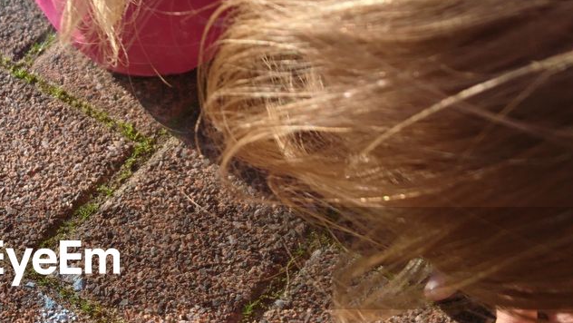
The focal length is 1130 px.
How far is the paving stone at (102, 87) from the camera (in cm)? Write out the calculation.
Opposite edges: (38, 56), (158, 124)
True span ≈ 7.7 cm
Span in the image = sqrt((158 - 38)^2 + (124 - 56)^2) = 138 px
Depth = focal length * true span / span in the image = 1130 * 7.7 / 138 = 63.1 cm
